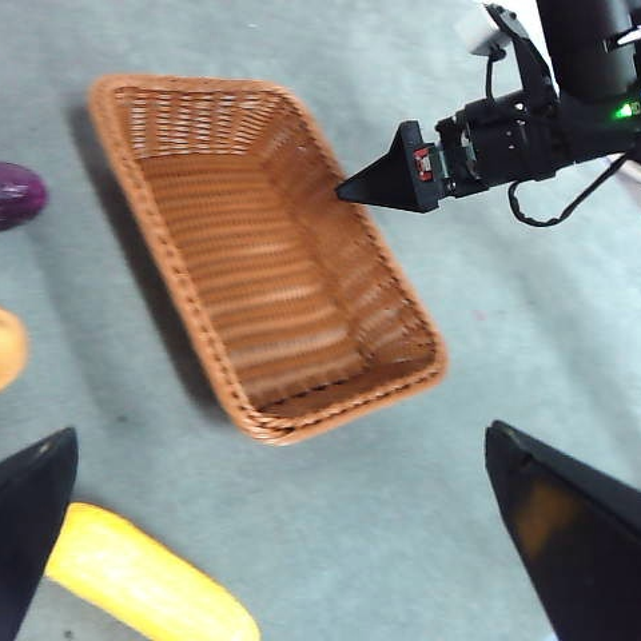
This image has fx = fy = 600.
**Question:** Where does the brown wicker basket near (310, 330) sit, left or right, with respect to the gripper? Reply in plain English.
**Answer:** Relative to the end effector, the brown wicker basket near (310, 330) falls on the right.

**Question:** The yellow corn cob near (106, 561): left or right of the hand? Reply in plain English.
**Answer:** With the gripper as reference, the yellow corn cob near (106, 561) sits to the left.

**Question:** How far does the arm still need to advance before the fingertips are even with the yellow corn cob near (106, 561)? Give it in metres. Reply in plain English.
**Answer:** Measured along the approach axis, the fingertips are short of the yellow corn cob near (106, 561) by 0.127 m.

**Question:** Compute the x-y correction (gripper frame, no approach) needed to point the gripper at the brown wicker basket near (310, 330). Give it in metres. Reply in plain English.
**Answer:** To line the gripper up with the brown wicker basket near (310, 330) in its own frame, it should move 0.022 m right and 0.107 m down.

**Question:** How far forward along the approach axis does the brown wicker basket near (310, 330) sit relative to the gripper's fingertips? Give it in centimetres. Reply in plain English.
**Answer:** In the gripper's forward direction, the gap from the tips to the brown wicker basket near (310, 330) measures 34.2 cm.

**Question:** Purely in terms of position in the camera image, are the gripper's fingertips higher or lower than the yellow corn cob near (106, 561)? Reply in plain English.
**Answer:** The gripper's fingertips are higher in the camera image.

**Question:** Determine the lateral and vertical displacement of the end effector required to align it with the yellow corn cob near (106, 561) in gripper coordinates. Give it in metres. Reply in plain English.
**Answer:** To line the gripper up with the yellow corn cob near (106, 561) in its own frame, it should move 0.088 m left and 0.146 m down.

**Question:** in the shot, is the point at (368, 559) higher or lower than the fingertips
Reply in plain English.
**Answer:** The point at (368, 559) is lower in the shot.

